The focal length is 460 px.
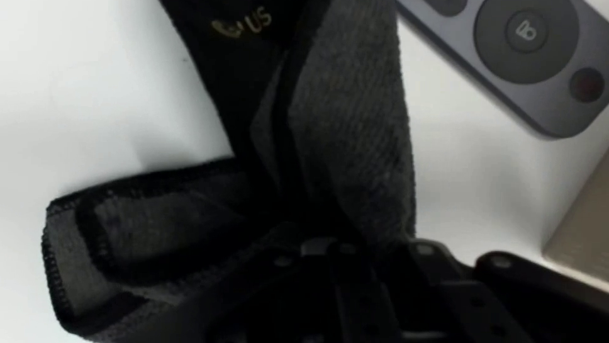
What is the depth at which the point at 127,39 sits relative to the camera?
0.18m

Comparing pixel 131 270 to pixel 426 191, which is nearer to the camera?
pixel 131 270

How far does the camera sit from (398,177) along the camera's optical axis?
0.13m

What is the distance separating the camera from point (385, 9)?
126 millimetres

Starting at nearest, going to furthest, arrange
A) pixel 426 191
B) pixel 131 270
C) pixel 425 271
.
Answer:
pixel 425 271
pixel 131 270
pixel 426 191

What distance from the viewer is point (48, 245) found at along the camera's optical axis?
17.3 cm

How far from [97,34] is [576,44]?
0.617 ft

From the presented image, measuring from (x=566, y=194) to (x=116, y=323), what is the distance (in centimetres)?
18.4

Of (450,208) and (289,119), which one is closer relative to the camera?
(289,119)

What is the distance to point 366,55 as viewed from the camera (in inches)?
4.95

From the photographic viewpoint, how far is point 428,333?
0.10 m

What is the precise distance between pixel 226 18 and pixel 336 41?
56 mm

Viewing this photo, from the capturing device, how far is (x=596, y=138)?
0.631 ft

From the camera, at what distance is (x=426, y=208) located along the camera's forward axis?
0.19 metres

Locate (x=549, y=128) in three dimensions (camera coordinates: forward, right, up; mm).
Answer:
(185, 94, 16)

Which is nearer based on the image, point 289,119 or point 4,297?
point 289,119

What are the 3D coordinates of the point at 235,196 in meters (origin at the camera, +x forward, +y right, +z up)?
(0.175, -0.027, -0.010)

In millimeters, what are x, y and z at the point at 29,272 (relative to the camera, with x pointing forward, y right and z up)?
(187, -116, -43)

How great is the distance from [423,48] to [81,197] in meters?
0.15

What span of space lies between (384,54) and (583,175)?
0.12 metres

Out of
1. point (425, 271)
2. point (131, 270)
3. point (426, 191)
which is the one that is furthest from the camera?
point (426, 191)

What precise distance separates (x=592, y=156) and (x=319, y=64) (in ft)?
0.43

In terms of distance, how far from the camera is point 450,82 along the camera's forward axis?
18.9 cm
